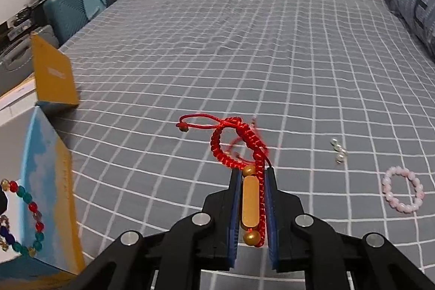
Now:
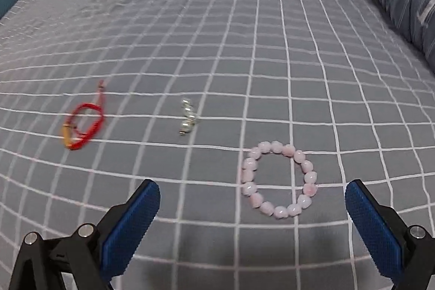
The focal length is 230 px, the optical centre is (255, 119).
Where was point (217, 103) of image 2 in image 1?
[353, 142]
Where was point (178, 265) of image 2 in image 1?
hidden
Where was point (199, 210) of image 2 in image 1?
[361, 212]
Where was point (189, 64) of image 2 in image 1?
[320, 111]
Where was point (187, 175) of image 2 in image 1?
[349, 190]
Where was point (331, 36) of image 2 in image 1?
[408, 90]
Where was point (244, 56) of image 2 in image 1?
[358, 107]
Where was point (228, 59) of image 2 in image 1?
[348, 109]
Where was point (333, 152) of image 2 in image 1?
[428, 173]
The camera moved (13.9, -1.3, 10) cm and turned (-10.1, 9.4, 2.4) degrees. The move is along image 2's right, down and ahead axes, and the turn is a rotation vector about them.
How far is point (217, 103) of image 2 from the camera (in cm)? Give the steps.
In image 1: (353, 142)
Lens distortion: too large to triangulate
Depth by eye ≈ 25.3 cm
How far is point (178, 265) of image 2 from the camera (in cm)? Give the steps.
In image 1: hidden, so can't triangulate
Depth by eye ≈ 14.8 cm
